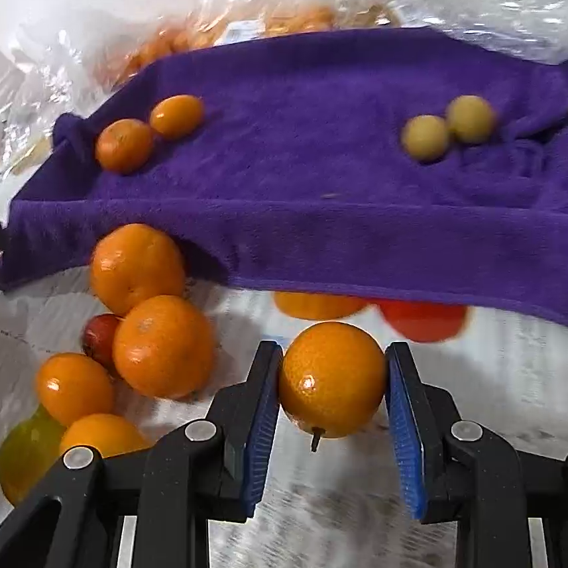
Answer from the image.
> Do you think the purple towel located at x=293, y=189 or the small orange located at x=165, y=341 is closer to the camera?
It looks like the small orange is nearer.
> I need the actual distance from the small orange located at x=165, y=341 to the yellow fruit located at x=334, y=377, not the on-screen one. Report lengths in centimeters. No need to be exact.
7 cm or so.
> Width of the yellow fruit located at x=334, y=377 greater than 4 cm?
no
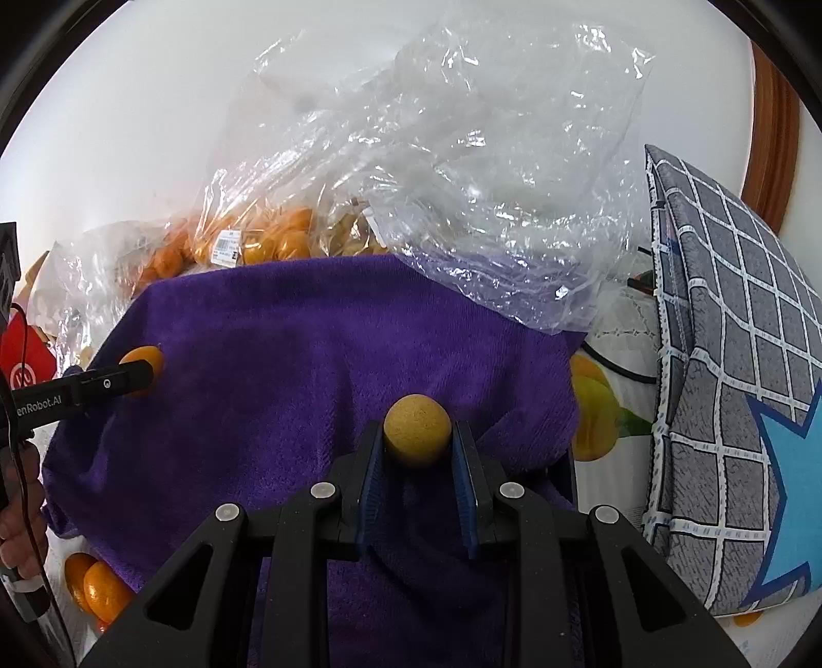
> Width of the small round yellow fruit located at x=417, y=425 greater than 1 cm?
yes
